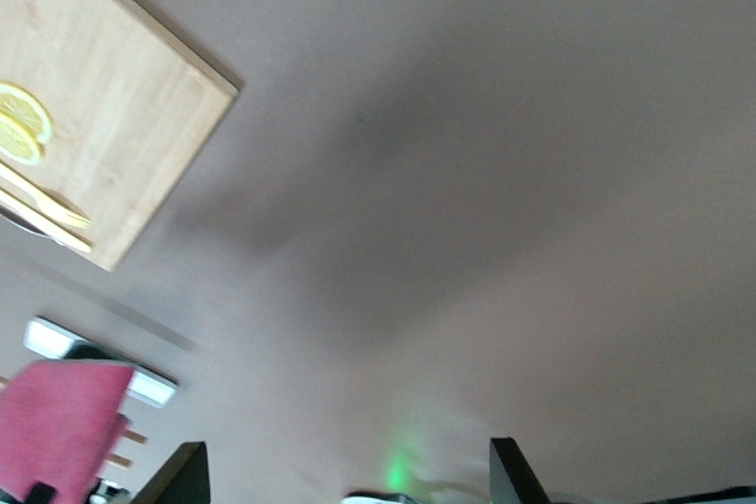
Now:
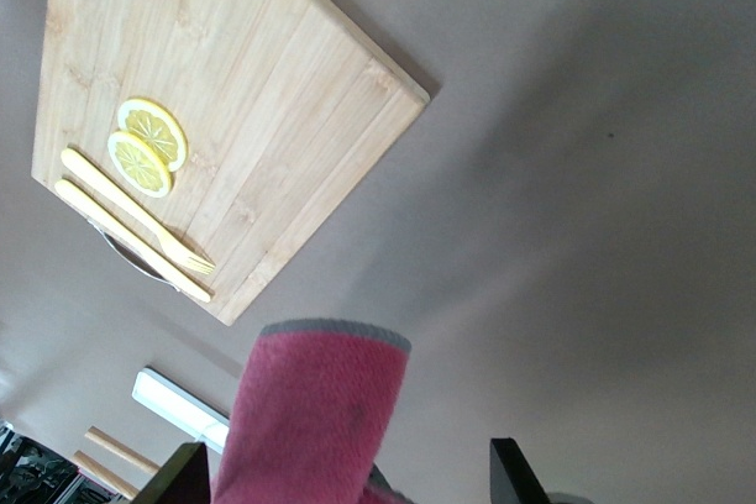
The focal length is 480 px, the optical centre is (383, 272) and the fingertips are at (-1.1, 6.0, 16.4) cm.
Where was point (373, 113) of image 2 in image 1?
[197, 102]
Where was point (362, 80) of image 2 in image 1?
[185, 79]
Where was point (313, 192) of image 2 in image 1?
[162, 160]
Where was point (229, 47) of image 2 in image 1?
[77, 48]
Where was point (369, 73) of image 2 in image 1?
[189, 74]
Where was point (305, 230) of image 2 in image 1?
[161, 190]
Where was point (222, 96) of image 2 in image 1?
[77, 85]
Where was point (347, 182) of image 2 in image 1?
[187, 153]
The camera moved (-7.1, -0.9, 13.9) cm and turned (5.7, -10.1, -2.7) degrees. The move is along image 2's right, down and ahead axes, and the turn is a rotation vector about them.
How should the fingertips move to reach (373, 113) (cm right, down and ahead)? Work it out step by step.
In image 1: (197, 102)
Lens distortion: small
With the camera's turn undone = (197, 102) rotated by (-5.7, 10.1, 2.7) degrees = (299, 155)
Parallax in x = 299 - 373 = -74 px
Pixels from centre = 299 - 383 = -84 px
Depth = (focal length · move right - pixels from centre · move ahead) / parallax = (480 · (-7.1) - (-84) · 13.9) / (-74) = (-3408 - (-1167.6)) / (-74) = -2240.4 / (-74) = 30.3 cm
Right of the camera = (x - centre x) · depth / focal length = (373 - 383) · 30.3 / 480 = -0.6 cm
Down from the camera = (y - centre y) · depth / focal length = (113 - 272) · 30.3 / 480 = -10.0 cm
Offset = (right, down, depth) - fingertips = (-0.6, -10.0, 30.3) - (-1.1, 6.0, 16.4) = (0.5, -16.0, 13.9) cm
Between the fingers? no
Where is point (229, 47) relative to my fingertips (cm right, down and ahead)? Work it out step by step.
In image 1: (77, 48)
Lens distortion: small
With the camera's turn undone = (77, 48) rotated by (-5.7, 10.1, 2.7) degrees = (202, 109)
Parallax in y = 109 - 47 = 62 px
Pixels from centre = 109 - 272 = -163 px
Depth = (focal length · move down - pixels from centre · move ahead) / parallax = (480 · (-0.9) - (-163) · 13.9) / 62 = (-432 - (-2265.7)) / 62 = 1833.7 / 62 = 29.6 cm
Right of the camera ≈ -9.7 cm
Down from the camera ≈ -14.1 cm
Offset = (right, down, depth) - fingertips = (-9.7, -14.1, 29.6) - (-1.1, 6.0, 16.4) = (-8.6, -20.1, 13.2) cm
Between the fingers? no
